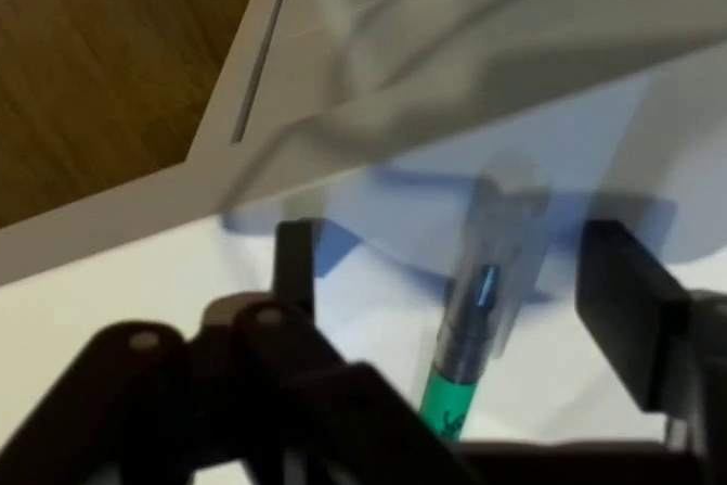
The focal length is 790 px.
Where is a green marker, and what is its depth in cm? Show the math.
Pixel: (467, 327)
Opposite edges: (436, 344), (489, 357)
Apparent span = sqrt((489 - 436)^2 + (357 - 344)^2) = 55 px
Physical span: about 1.2 cm
Distance from the camera = focal length * physical span / apparent span = 790 * 1.2 / 55 = 17.2 cm
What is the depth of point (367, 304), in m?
0.18
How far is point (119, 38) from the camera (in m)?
0.95
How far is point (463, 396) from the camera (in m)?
0.18
